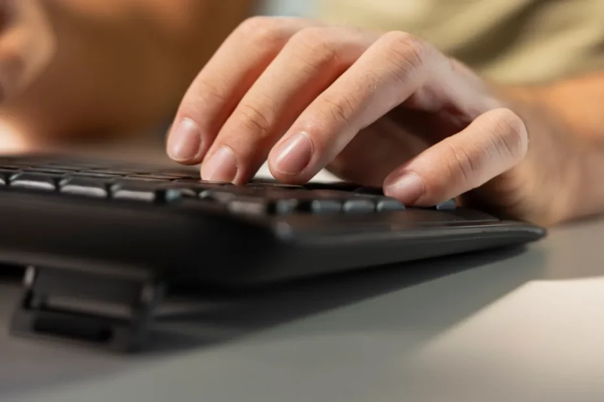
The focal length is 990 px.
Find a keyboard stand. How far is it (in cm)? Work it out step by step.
Location: (86, 308)
Endpoints: (18, 303), (152, 313)
Span in the image = √((152 - 18)² + (313 - 303)²) = 134 px
Actual span ≈ 3.3 cm
Distance from the camera = focal length × actual span / span in the image = 990 × 3.3 / 134 = 24.4 cm
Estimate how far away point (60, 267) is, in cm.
24.2
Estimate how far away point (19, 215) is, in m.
0.240
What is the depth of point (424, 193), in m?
0.346
